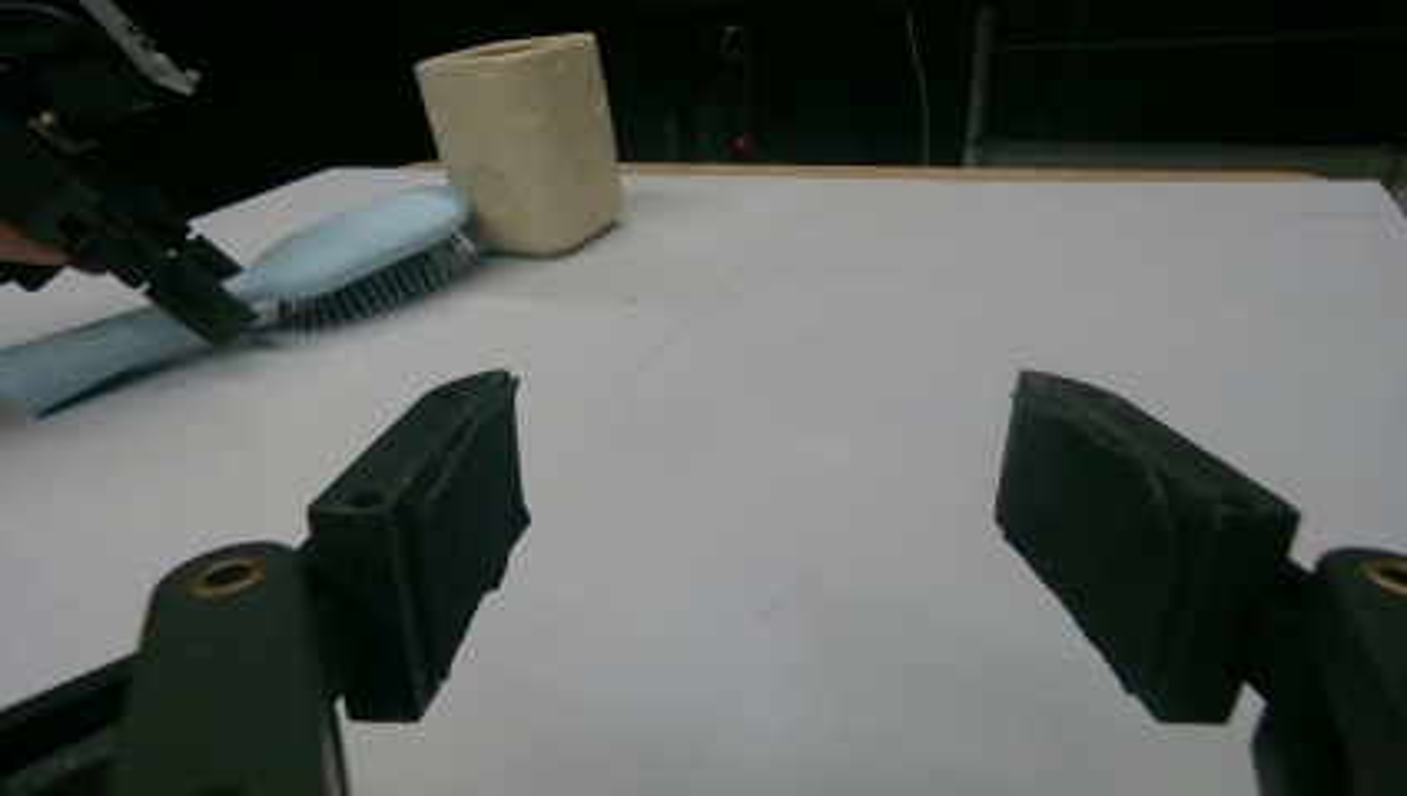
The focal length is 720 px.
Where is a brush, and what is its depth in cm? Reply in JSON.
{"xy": [379, 257], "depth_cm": 36.1}
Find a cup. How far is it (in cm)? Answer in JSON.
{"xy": [509, 91], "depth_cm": 36.3}
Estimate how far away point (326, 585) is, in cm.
6.8
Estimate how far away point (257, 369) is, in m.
0.336
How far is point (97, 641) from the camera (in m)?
0.198
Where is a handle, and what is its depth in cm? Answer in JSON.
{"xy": [54, 366], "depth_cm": 32.2}
